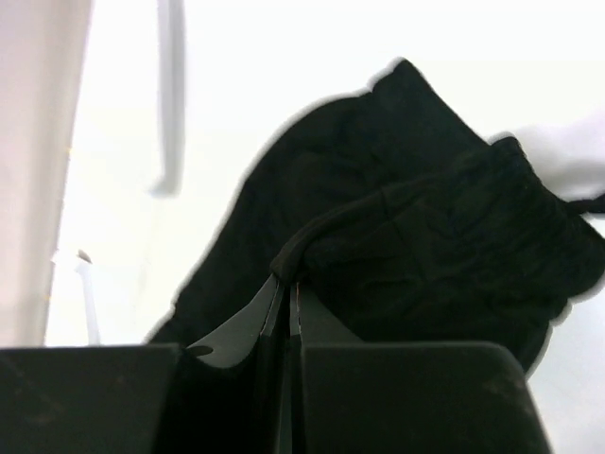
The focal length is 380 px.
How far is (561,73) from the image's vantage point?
178 mm

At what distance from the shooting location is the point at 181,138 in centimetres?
29.9

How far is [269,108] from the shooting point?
10.09 inches

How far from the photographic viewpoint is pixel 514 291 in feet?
0.63

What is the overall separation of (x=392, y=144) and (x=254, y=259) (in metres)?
0.12

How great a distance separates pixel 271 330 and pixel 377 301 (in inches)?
5.02

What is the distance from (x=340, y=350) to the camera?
0.03 m

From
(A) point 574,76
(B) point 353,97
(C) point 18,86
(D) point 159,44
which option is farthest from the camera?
(C) point 18,86

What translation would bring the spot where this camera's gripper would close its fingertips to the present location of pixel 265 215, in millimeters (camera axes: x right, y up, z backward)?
(-21, 29, -102)

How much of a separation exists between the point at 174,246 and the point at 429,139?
24.8 centimetres

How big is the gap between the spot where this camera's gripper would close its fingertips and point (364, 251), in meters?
0.06

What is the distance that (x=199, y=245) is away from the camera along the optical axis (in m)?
0.33

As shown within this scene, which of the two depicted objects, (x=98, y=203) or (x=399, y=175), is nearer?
(x=399, y=175)

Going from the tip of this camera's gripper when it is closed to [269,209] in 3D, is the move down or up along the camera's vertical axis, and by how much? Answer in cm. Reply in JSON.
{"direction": "up", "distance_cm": 3.3}

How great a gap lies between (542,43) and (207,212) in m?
0.25

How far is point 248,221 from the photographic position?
26.0 centimetres

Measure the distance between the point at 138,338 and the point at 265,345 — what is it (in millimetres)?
419

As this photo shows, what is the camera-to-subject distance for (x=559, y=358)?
0.22m

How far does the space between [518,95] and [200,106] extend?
0.21 m

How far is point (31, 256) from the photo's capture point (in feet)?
1.54

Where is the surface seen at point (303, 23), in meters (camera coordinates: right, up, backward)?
(0.000, 0.126, -0.227)

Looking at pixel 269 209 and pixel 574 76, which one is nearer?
pixel 574 76

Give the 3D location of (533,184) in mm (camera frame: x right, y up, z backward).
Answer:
(112, 22, -181)

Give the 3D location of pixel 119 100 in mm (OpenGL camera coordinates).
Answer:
(-161, 112, -323)

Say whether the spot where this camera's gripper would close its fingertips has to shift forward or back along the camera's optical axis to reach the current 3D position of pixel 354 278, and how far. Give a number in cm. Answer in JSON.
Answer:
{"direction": "forward", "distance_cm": 5.1}

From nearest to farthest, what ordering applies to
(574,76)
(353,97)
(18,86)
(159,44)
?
1. (574,76)
2. (353,97)
3. (159,44)
4. (18,86)

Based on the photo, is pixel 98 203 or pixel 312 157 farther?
pixel 98 203
